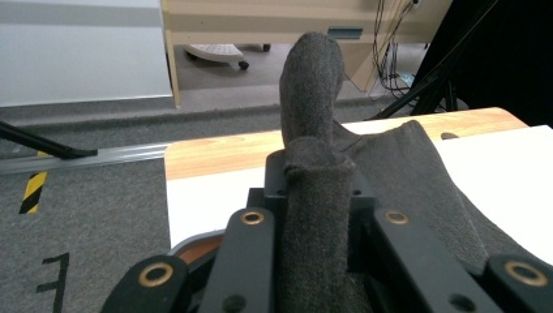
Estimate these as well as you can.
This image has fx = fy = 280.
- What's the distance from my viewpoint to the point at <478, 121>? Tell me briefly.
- The camera is separated from the point at <478, 121> by 63.4 cm.
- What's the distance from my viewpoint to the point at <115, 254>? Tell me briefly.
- The camera is separated from the point at <115, 254> by 89.9 cm.
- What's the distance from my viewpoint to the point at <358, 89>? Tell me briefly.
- The camera is separated from the point at <358, 89> by 185.4 cm.
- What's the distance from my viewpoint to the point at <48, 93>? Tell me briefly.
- The camera is separated from the point at <48, 93> by 118.5 cm.
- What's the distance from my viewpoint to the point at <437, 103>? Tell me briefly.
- The camera is separated from the point at <437, 103> by 154.0 cm.
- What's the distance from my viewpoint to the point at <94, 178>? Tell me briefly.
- The camera is separated from the point at <94, 178> by 109.1 cm.
